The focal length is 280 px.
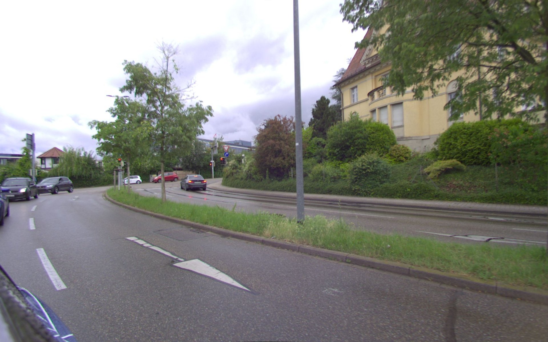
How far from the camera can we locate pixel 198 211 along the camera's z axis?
30.8 ft

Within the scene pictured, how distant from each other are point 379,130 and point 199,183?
15721mm

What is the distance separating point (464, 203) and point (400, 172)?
14.9 ft

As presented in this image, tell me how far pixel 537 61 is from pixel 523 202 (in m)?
11.5

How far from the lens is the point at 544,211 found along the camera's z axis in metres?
9.90

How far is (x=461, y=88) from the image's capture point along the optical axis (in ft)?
17.8

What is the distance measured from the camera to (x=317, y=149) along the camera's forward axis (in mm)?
27620

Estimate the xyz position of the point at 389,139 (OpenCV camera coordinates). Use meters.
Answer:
(7.93, -1.98, 18.80)

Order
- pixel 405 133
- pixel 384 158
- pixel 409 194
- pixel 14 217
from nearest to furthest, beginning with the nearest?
pixel 14 217
pixel 409 194
pixel 384 158
pixel 405 133

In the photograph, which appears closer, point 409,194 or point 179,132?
point 179,132

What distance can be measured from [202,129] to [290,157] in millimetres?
11705

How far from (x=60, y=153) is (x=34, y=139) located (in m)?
10.4

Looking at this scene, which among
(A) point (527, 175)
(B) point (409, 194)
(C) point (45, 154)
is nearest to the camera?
(A) point (527, 175)

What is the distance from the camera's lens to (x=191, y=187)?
25.4m

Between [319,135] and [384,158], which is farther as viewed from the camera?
[319,135]

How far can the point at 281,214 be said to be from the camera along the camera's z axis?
10.6 m

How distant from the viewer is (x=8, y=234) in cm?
737

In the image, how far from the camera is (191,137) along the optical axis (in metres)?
11.3

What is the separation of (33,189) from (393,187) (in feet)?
77.1

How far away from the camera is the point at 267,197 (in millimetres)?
19140

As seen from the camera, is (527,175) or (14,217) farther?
(527,175)

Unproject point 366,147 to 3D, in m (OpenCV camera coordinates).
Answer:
(6.52, -1.48, 19.31)

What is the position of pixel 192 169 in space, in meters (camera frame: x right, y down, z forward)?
(-15.81, -0.04, 57.99)
